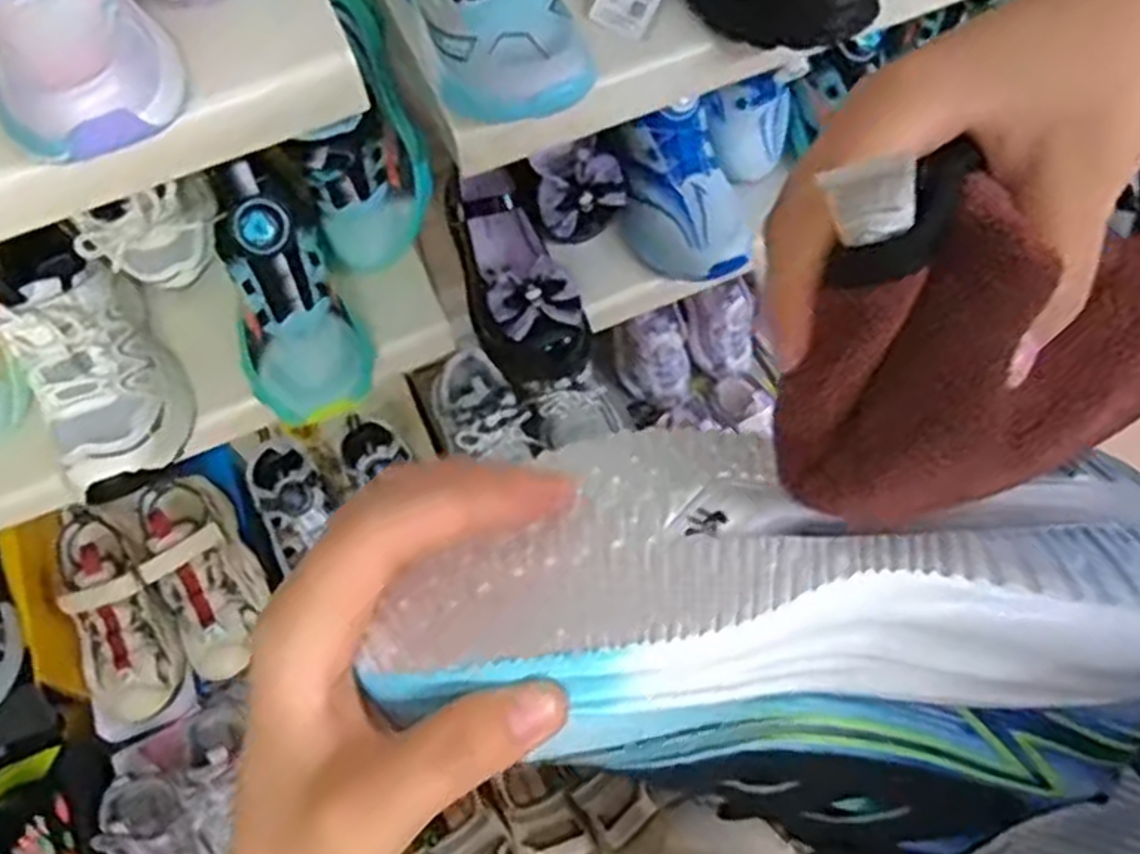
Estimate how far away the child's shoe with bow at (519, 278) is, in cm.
81.0
